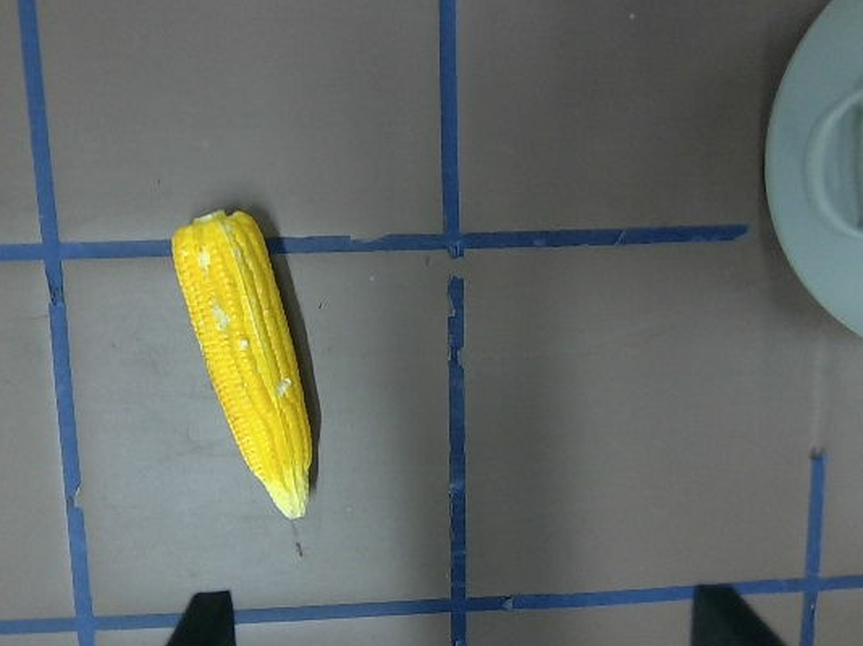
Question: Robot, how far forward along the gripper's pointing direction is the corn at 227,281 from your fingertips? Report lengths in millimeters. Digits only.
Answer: 249

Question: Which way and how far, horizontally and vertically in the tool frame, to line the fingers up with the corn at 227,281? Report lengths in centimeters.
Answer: 10.5 to the left, then 6.1 up

